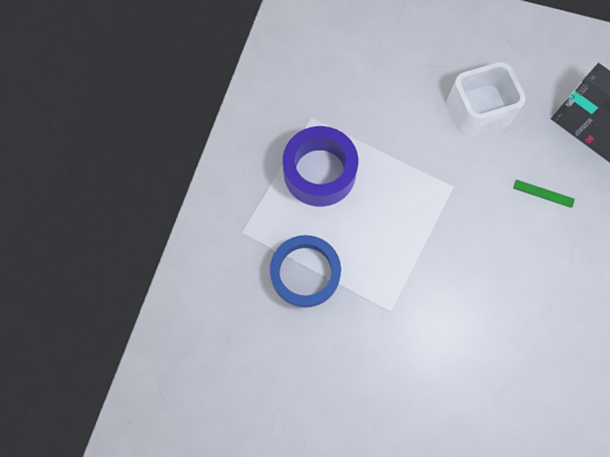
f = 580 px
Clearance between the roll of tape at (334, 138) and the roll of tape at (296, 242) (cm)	5.4
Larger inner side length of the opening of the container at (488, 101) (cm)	7.8
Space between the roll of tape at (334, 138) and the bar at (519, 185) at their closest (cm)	24.3
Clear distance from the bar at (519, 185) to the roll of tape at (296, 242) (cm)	29.6
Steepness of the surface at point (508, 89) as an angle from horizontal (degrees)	90
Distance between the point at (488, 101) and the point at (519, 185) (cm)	14.9
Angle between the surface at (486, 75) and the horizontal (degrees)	90
